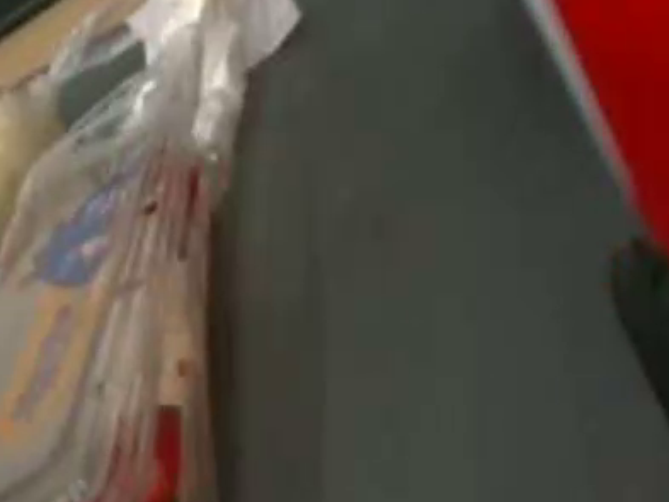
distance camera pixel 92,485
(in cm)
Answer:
approximately 22.0 cm
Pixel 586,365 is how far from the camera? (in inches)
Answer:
approximately 9.6 in
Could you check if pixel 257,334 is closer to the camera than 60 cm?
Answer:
yes
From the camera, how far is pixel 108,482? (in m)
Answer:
approximately 0.220 m
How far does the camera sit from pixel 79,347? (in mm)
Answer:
approximately 255 mm
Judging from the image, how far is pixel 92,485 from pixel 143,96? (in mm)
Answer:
approximately 192 mm
